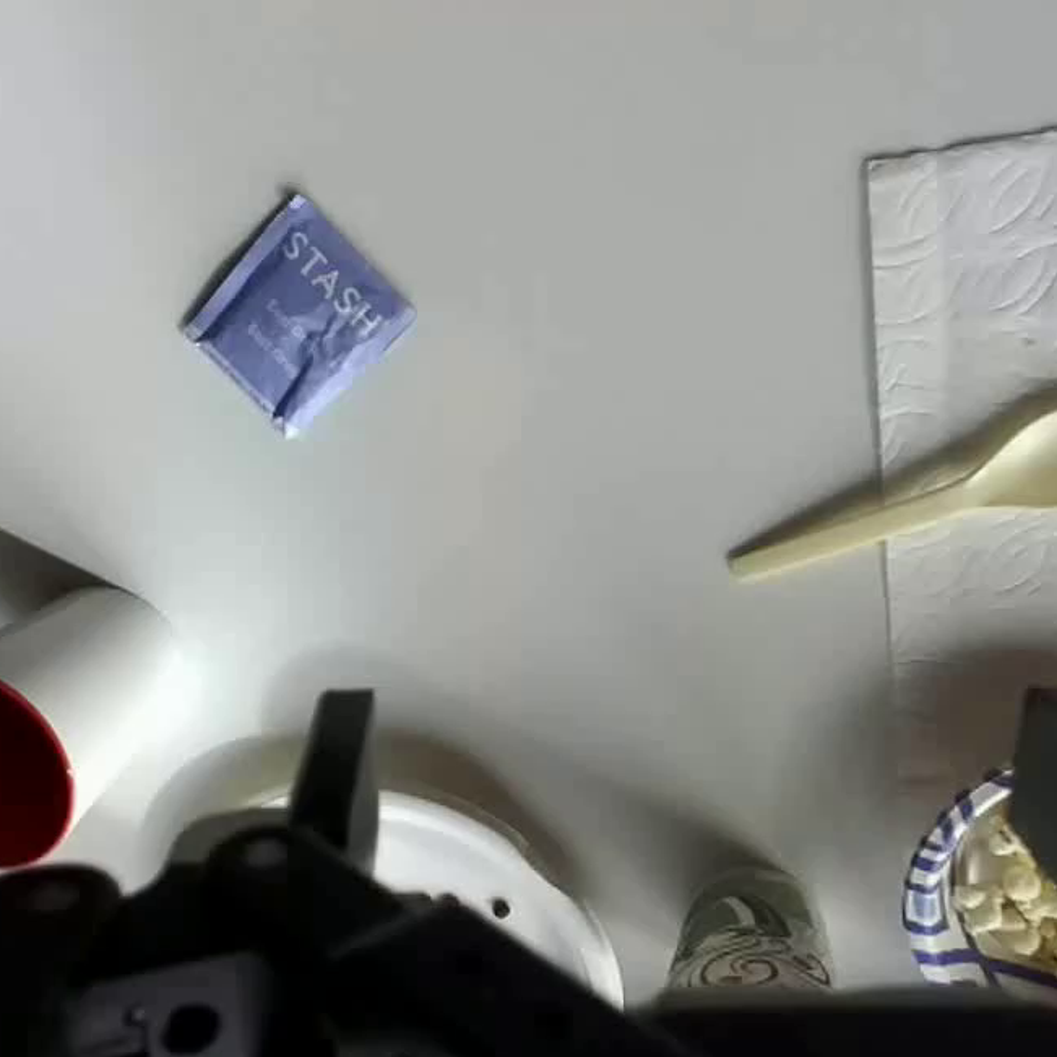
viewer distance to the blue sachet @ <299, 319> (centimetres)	47.4
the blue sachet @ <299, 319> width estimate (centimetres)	7.3
